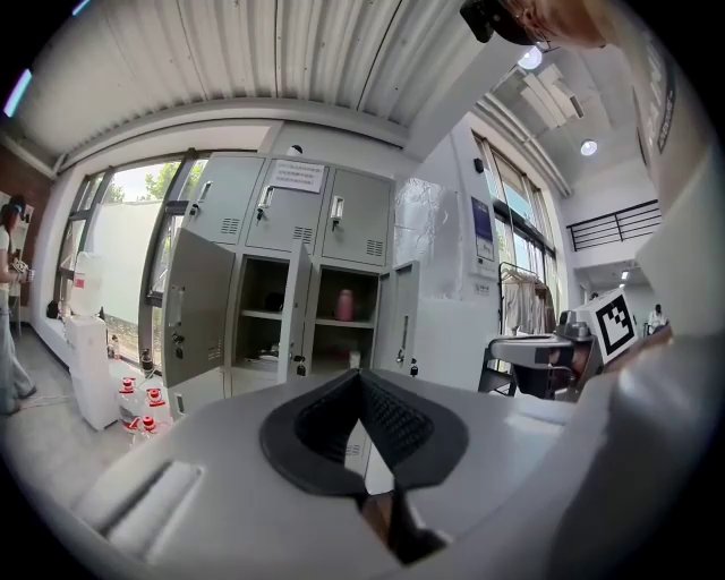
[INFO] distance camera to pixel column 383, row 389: 0.08 metres
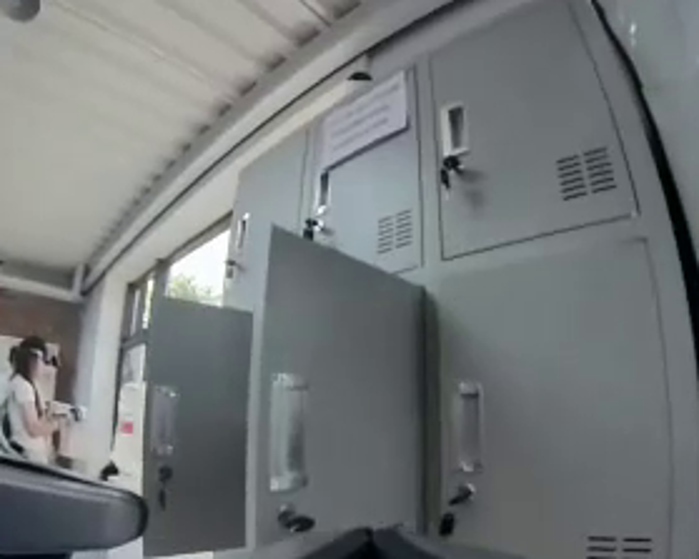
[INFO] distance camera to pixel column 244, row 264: 0.90 metres
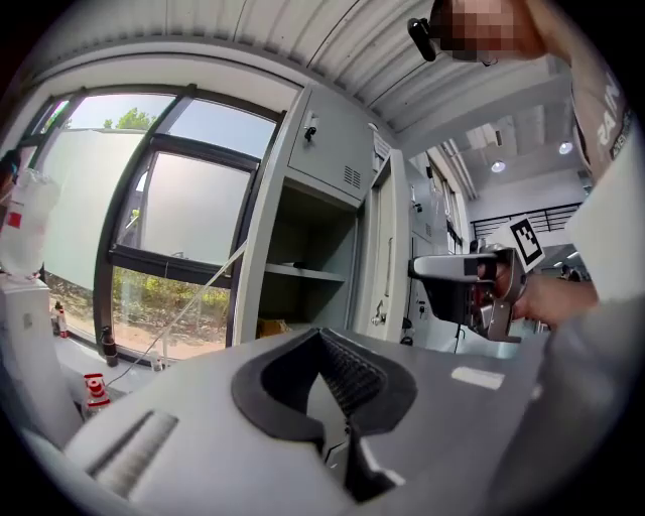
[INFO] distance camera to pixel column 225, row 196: 0.92 metres
